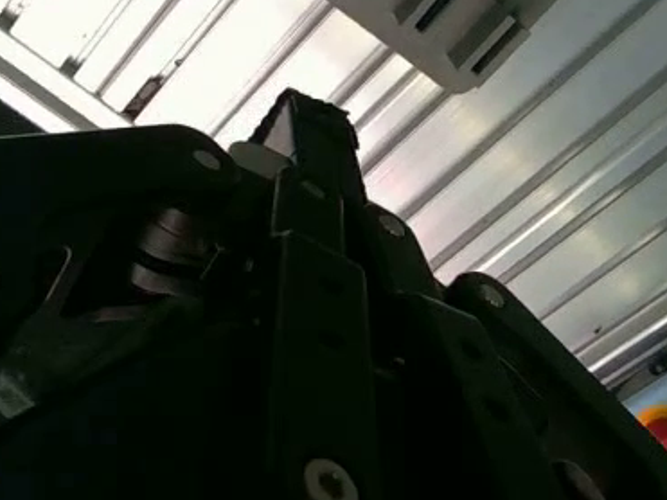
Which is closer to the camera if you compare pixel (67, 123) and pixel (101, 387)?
pixel (101, 387)

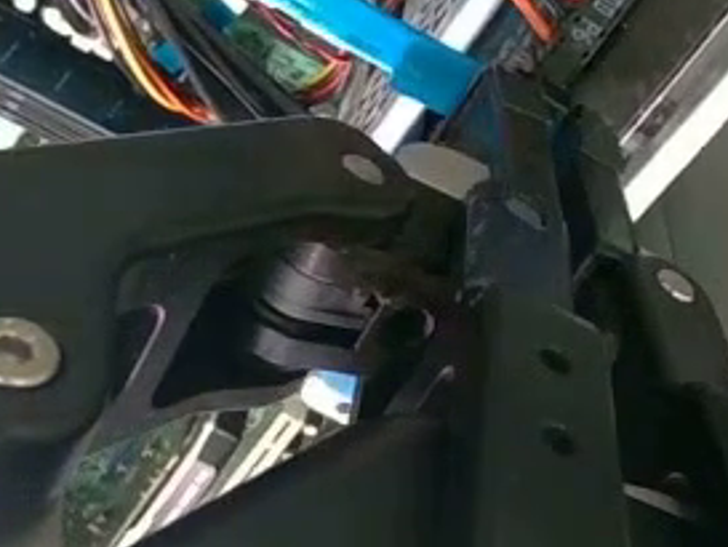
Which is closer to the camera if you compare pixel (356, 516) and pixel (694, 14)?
pixel (356, 516)

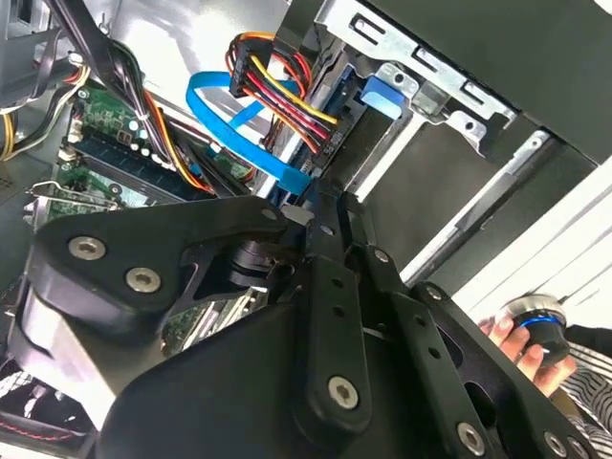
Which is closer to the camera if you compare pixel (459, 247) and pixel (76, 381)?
pixel (76, 381)

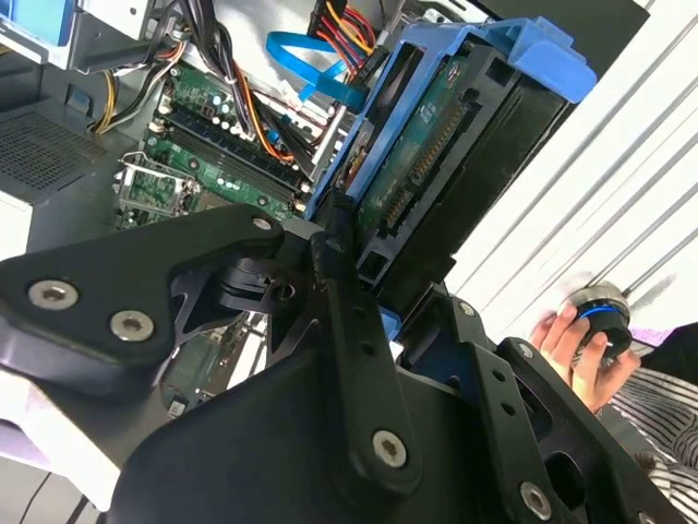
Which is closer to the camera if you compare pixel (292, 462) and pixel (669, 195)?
pixel (292, 462)

